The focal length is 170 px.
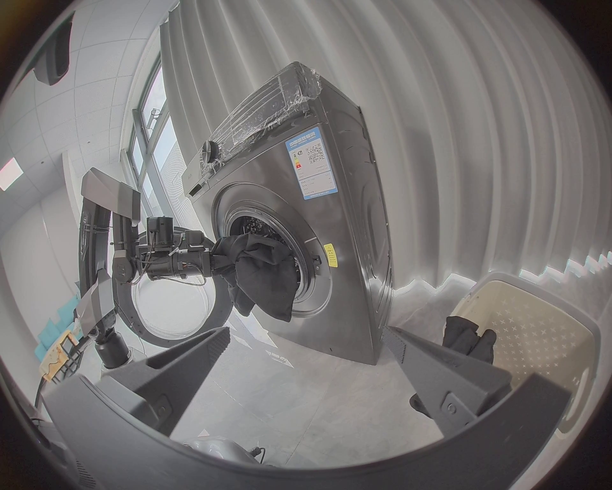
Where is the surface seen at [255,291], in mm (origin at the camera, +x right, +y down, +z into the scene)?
(-103, 95, 321)

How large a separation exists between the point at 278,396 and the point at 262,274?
1.725 ft

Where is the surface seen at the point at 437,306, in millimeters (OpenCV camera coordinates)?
(575, 270, 583)

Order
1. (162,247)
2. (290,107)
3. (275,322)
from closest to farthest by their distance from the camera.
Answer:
(290,107), (162,247), (275,322)

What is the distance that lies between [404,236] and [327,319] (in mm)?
479

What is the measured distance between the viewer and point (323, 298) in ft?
1.38

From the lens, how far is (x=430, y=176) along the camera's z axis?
0.49 meters

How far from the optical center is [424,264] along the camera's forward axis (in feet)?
2.24

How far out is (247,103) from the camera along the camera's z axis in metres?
0.25

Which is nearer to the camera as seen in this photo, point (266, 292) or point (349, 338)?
point (266, 292)

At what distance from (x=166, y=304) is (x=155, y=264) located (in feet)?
1.02

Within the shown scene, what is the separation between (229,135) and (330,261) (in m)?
0.35

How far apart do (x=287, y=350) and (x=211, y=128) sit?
1268mm

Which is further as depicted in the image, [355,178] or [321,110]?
[355,178]

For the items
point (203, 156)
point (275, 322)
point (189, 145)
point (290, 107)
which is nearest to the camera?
point (290, 107)

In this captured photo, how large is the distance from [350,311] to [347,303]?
0.03m

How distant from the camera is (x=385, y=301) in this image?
52.4 cm

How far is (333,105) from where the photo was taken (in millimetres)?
261

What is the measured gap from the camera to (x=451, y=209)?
0.52 metres

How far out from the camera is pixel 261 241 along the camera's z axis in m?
0.32

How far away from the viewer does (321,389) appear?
46.4 centimetres

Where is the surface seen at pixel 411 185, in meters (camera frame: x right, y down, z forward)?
(0.424, -0.240, 0.577)
